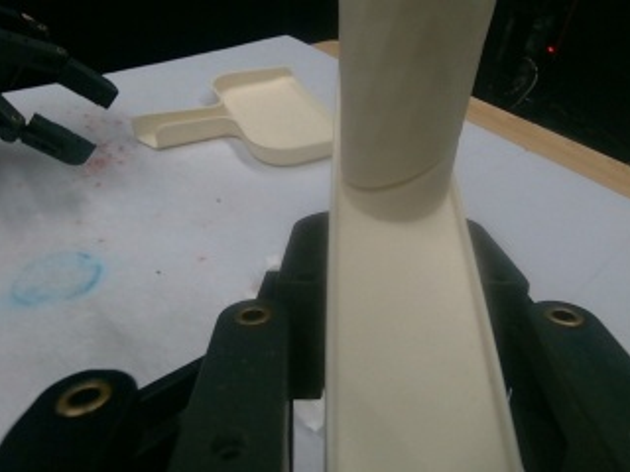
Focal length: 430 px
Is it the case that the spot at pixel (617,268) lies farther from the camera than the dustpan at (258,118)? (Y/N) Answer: N.
